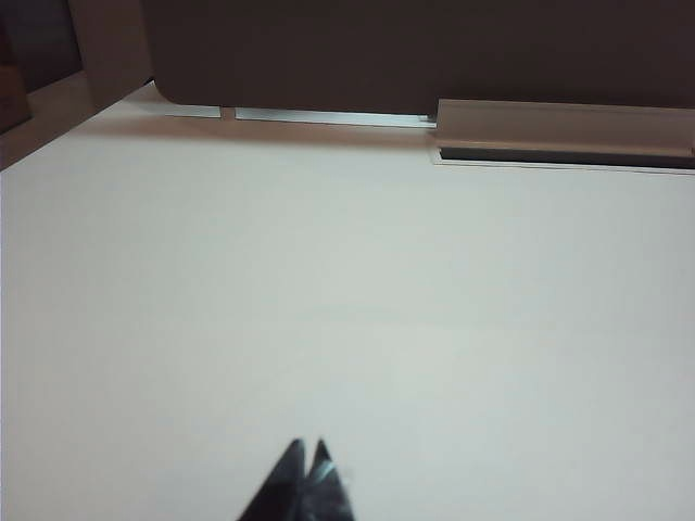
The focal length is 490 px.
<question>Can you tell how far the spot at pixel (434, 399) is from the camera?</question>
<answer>29.8 centimeters</answer>
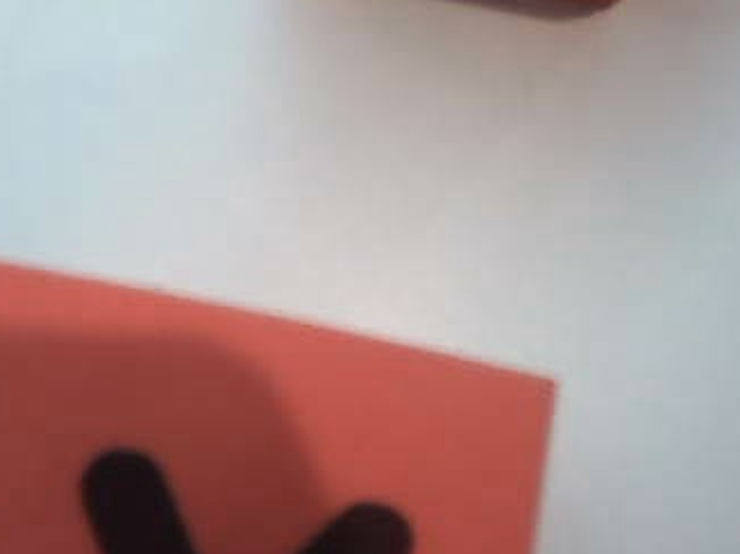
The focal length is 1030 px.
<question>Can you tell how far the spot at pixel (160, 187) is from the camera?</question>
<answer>13.5 centimeters</answer>
